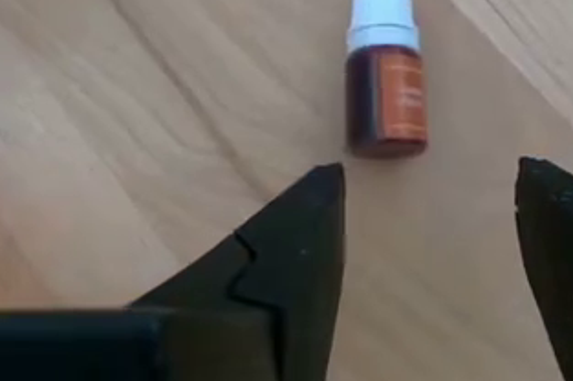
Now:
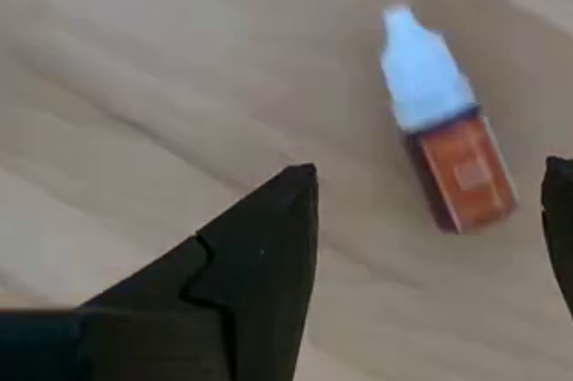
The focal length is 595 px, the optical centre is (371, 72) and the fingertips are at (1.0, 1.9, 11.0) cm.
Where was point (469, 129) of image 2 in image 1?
[413, 64]
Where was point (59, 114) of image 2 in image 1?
out of view
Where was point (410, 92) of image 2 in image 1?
[371, 20]
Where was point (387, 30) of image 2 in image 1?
out of view
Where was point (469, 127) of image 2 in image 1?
[413, 63]
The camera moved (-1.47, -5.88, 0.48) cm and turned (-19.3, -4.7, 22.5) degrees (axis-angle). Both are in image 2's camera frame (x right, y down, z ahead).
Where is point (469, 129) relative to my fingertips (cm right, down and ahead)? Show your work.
In image 1: (413, 64)
Lens distortion: small
Corrected for the turn = (413, 64) rotated by (19.3, 4.7, -22.5) degrees = (418, -168)
Parallax in y = -168 − 129 = -297 px
Pixels from centre = -168 − 72 = -240 px
Depth = (focal length × move down − pixels from centre × move ahead) / parallax = (595 × (-5.88) − (-240) × 0.48) / (-297) = (-3498.6 − (-115.2)) / (-297) = -3383.4 / (-297) = 11.4 cm
Right of the camera = (x − centre x) × depth / focal length = (469 − 371) × 11.4 / 595 = 1.9 cm
Down from the camera = (y − centre y) × depth / focal length = (129 − 72) × 11.4 / 595 = 1.1 cm
From the fingertips = (right, down, depth) − fingertips = (1.9, 1.1, 11.4) − (1.0, 1.9, 11.0) = (0.9, -0.8, 0.4) cm
Would the fingertips close on that exact spot? maybe
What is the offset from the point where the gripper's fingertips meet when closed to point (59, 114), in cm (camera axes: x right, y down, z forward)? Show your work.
In image 1: out of view, so can't triangulate
Depth by eye ≈ 14.3 cm
Right of the camera = (x − centre x) × depth / focal length = (59 − 371) × 14.3 / 595 = -7.5 cm
Down from the camera = (y − centre y) × depth / focal length = (114 − 72) × 14.3 / 595 = 1.0 cm
From the fingertips = (right, down, depth) − fingertips = (-7.5, 1.0, 14.3) − (1.0, 1.9, 11.0) = (-8.5, -0.9, 3.3) cm
Would the fingertips close on that exact spot? no
